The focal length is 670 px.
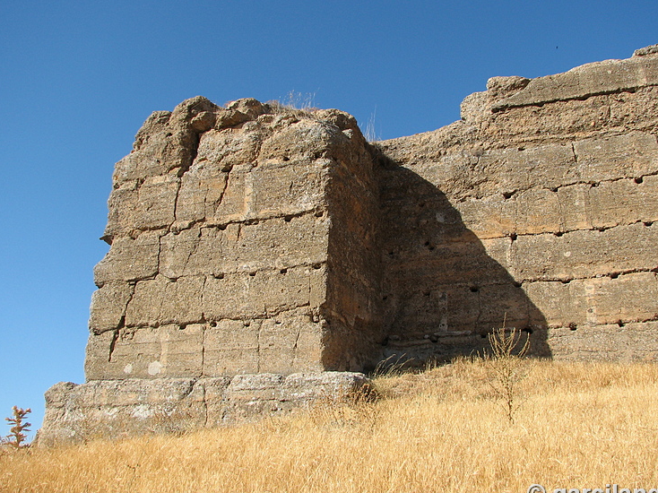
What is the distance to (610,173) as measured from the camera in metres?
8.75

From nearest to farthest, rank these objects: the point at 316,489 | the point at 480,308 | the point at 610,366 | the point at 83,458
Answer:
1. the point at 316,489
2. the point at 83,458
3. the point at 610,366
4. the point at 480,308

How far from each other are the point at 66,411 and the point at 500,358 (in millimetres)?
5015

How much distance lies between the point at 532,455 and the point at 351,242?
442 centimetres

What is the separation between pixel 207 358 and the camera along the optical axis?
25.6ft

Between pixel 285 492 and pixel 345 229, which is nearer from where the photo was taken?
pixel 285 492

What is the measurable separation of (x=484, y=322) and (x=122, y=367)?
4590 mm

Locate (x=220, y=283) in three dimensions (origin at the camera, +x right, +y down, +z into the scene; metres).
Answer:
(-1.32, 0.45, 8.09)

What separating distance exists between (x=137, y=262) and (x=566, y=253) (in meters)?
5.53

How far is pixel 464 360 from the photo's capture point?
26.4 feet

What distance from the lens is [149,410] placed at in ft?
24.6

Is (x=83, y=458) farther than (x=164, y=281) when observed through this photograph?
No

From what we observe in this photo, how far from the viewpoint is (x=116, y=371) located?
26.7 ft

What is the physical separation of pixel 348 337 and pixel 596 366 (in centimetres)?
280

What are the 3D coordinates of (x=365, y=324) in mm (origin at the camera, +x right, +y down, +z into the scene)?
(464, 1004, 8547)

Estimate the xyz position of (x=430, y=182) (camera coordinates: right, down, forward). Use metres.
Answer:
(1.47, -0.93, 9.67)

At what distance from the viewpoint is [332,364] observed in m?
7.36

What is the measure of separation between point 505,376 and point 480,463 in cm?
189

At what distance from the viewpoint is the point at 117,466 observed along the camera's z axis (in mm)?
5172

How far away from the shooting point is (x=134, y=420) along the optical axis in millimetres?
7474

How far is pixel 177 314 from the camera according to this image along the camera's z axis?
8163 millimetres

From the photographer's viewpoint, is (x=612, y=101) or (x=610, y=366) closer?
(x=610, y=366)

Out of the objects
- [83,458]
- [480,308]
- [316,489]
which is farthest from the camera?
[480,308]
